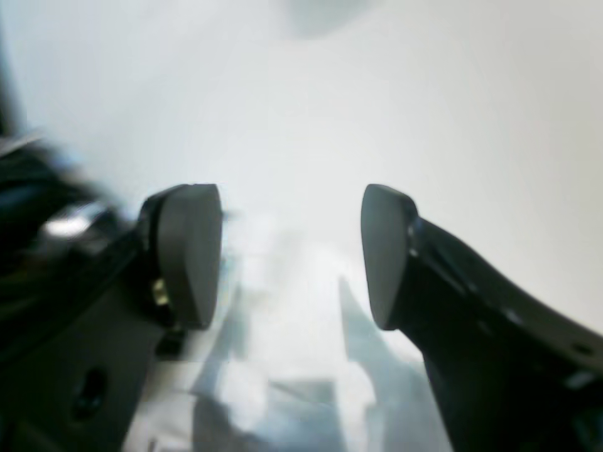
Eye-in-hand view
Q1. Find the distance between point 307,430 and the table seen at 472,125.
A1. 23.7 centimeters or so.

Q2. Measure the straight-line distance from point 517,58 to point 301,115.
A2. roughly 17.5 centimeters

Q3. distance from point 295,23 to point 537,172?
A3. It's about 25.8 centimeters.

Q4. From this vantage point, how far off is point 301,115?
A4. Roughly 29.9 centimeters from the viewpoint.

Q5. Identify the one closer to the camera: point 295,23 or point 517,58.
A5. point 517,58

